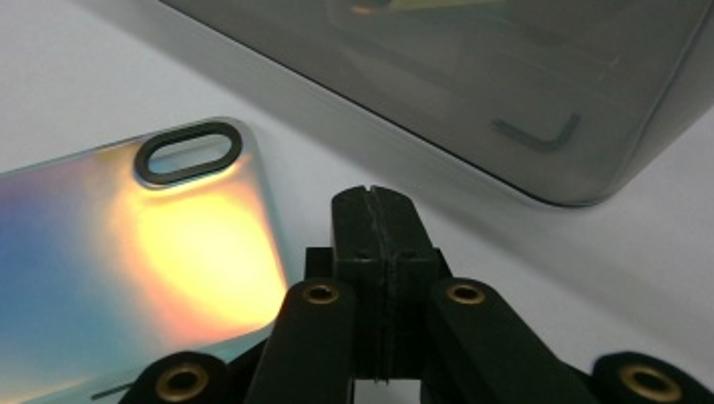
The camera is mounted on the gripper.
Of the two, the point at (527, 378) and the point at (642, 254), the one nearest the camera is the point at (527, 378).
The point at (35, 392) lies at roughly 0.109 meters from the camera.
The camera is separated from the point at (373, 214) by 0.091 meters.
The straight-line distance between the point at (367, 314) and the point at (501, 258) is 0.061 meters.
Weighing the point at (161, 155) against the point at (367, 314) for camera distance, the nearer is the point at (367, 314).
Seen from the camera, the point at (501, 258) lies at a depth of 0.125 meters.
